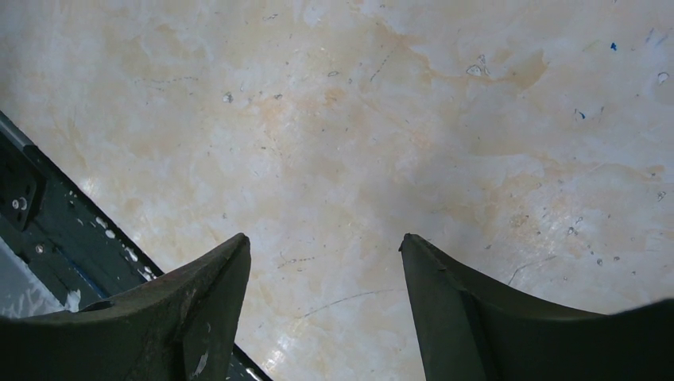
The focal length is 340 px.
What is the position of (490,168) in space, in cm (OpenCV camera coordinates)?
(8.7, -1.4, 19.5)

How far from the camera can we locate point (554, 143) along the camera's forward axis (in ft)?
0.595

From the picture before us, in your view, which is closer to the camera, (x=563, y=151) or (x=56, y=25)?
(x=563, y=151)

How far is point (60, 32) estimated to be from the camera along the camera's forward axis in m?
0.315

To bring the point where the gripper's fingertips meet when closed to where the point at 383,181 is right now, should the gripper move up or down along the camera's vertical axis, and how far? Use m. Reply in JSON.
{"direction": "up", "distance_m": 0.028}

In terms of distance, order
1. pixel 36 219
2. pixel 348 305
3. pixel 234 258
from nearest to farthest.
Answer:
pixel 234 258 < pixel 348 305 < pixel 36 219

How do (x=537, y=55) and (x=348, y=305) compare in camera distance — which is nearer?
(x=537, y=55)

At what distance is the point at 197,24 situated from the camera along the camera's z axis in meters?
0.256

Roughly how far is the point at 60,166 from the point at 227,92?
21.8cm

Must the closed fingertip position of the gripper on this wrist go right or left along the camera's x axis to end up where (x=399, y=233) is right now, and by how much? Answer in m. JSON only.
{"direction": "right", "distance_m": 0.043}

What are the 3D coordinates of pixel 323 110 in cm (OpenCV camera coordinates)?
(-0.9, -5.4, 22.8)

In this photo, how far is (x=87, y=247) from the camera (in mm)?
333

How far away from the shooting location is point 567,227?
18.4 centimetres

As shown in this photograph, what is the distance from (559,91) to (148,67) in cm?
29.4

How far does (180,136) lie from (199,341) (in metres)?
0.221

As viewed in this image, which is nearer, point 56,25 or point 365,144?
point 365,144

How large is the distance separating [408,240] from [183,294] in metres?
0.089

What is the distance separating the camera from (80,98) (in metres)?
0.316

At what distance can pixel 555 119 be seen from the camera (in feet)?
0.590

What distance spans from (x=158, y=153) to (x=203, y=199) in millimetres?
59

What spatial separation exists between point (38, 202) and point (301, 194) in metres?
0.304

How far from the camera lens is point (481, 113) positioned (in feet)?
0.632

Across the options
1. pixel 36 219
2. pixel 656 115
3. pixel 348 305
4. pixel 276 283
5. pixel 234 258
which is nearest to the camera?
pixel 234 258

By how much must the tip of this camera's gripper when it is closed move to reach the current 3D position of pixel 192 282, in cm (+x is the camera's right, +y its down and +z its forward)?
(-3.4, 0.3, -5.8)

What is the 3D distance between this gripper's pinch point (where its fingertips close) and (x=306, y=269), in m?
0.106

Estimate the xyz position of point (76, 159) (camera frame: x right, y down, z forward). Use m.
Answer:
(-0.252, -0.032, 0.328)

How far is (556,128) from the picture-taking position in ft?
0.591
